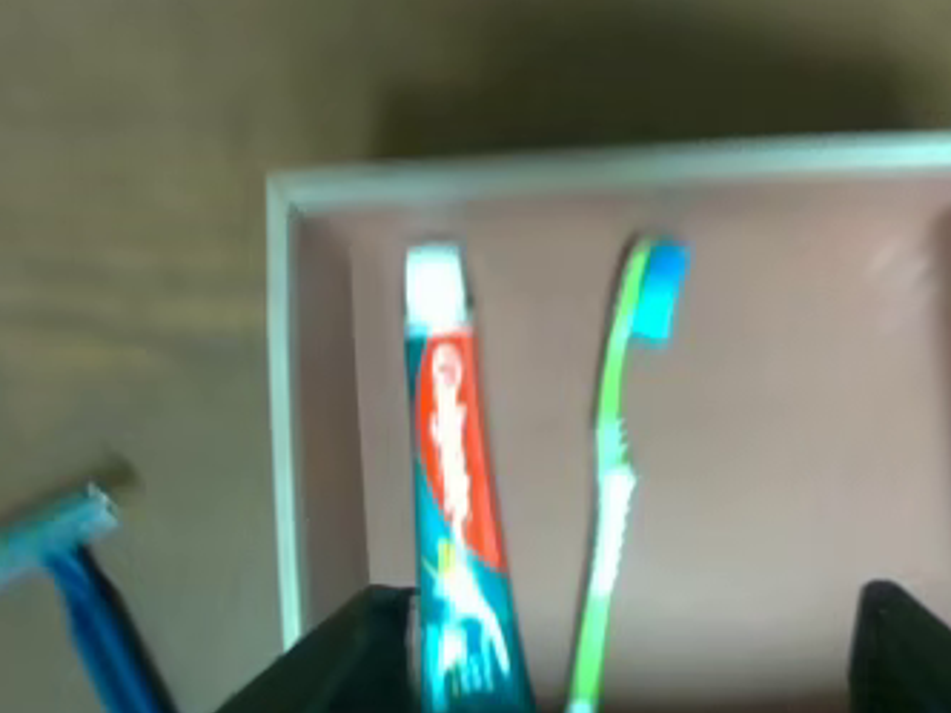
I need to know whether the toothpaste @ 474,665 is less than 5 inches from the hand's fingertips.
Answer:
Nope.
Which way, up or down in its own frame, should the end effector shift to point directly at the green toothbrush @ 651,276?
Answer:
You'd move down.
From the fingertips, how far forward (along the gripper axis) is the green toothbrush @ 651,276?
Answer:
198 millimeters.
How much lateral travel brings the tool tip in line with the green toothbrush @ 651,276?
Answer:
Best guess: 13 millimeters to the right.
